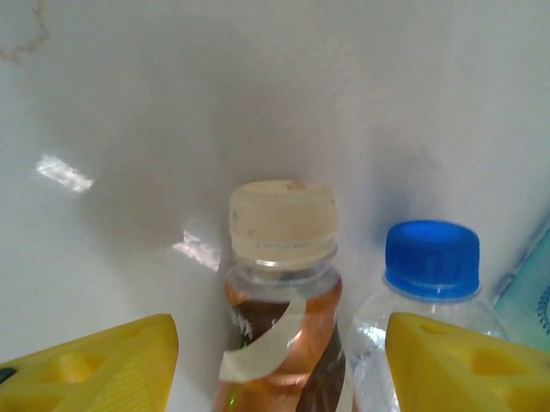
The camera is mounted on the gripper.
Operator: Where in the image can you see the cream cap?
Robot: (x=282, y=223)
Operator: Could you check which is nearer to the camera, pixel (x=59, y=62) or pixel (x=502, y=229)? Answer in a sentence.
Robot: Pixel (x=59, y=62) is the nearer one.
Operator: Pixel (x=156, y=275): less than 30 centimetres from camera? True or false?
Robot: True.
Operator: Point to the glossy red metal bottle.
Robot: I can't tell, because I don't see any glossy red metal bottle.
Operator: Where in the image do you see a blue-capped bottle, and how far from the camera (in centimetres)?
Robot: (x=432, y=257), 10.9 centimetres
